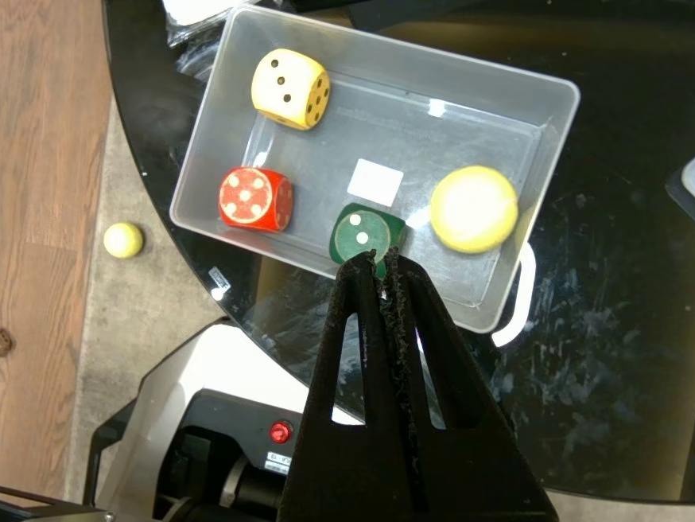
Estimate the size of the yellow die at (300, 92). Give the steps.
Actual span: about 6.3 cm
Edges: (254, 73), (327, 103)
Span in pixels = sqrt((327 - 254)^2 + (103 - 73)^2) = 79 px
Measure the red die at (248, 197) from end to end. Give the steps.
Actual span: about 6.1 cm
Edges: (220, 193), (293, 204)
Span in pixels = sqrt((293 - 220)^2 + (204 - 193)^2) = 74 px
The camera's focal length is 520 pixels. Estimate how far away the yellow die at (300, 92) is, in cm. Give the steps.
Depth = focal length * actual span / span in pixels = 520 * 6.3 / 79 = 41.5 cm
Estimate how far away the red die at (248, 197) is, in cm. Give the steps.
Depth = focal length * actual span / span in pixels = 520 * 6.1 / 74 = 42.9 cm
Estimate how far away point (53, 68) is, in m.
1.009
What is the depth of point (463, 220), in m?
0.367
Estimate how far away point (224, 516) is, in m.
0.591
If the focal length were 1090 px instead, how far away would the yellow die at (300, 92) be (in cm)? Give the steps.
Depth = focal length * actual span / span in pixels = 1090 * 6.3 / 79 = 86.9 cm
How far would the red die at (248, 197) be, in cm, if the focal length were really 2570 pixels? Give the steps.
Depth = focal length * actual span / span in pixels = 2570 * 6.1 / 74 = 211.9 cm
